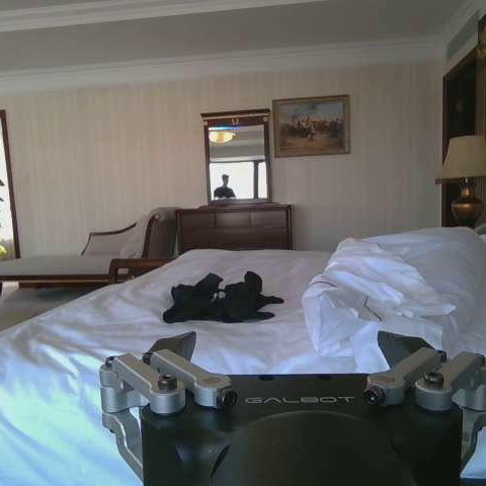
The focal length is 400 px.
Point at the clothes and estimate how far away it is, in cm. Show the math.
Pixel: (221, 300)
Edge pixels: (173, 300), (272, 295)
Size in pixels = sqrt((272 - 173)^2 + (300 - 295)^2) = 99 px
Real size ≈ 28.3 cm
Distance = focal length * real size / size in pixels = 400 * 28.3 / 99 = 114.3 cm
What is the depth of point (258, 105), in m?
4.128
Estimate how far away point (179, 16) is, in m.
3.226
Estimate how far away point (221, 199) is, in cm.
424.9
